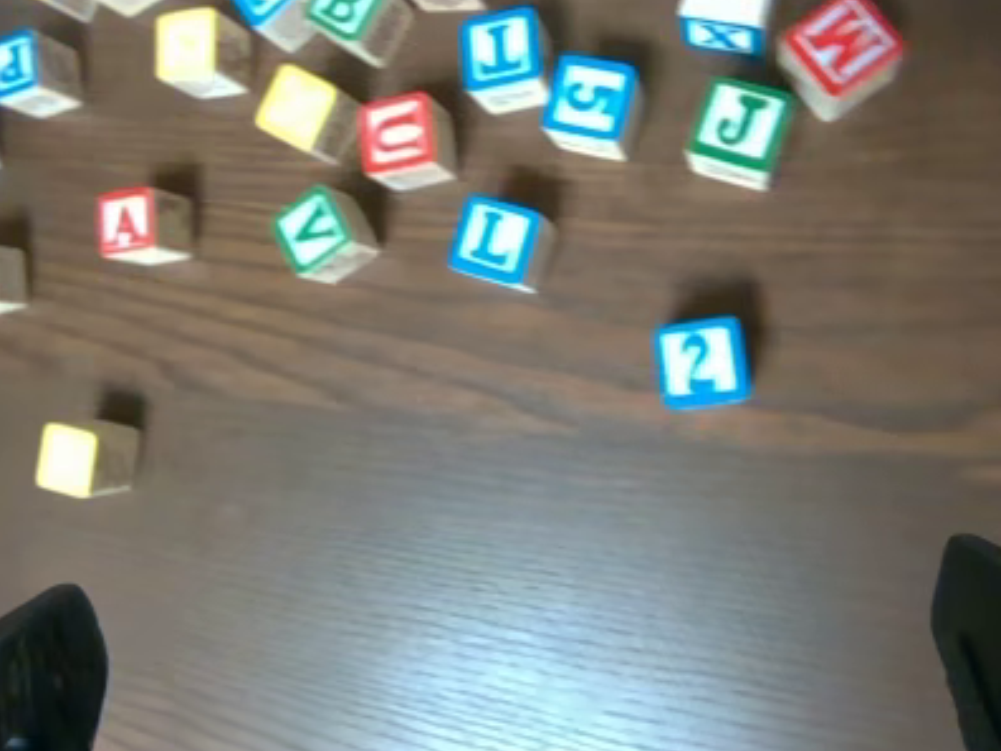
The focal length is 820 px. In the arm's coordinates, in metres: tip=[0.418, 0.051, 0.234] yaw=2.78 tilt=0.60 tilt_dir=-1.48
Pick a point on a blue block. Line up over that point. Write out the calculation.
Blue block: pixel (703, 367)
Where the gripper would land: (667, 483)
Gap right in the image ~ 0.017 m
Gap up in the image ~ 0.044 m
Image right, in the arm's axes = (cos(yaw), sin(yaw)) = (cos(2.78), sin(2.78)) = (-0.935, 0.354)
Image up, in the arm's axes = (-sin(yaw), cos(yaw)) = (-0.354, -0.935)
Move = gap right * image right + gap up * image up = 0.017 * (-0.935, 0.354) + 0.044 * (-0.354, -0.935) = (-0.031, -0.035) m
New position = tip + move = (0.418, 0.051) + (-0.031, -0.035) = (0.387, 0.016) m
Length of the move = sqrt((-0.031)**2 + (-0.035)**2) = 0.047 m
Lined up before moving (within 0.02 m)? 0.047 >= 0.02, so no
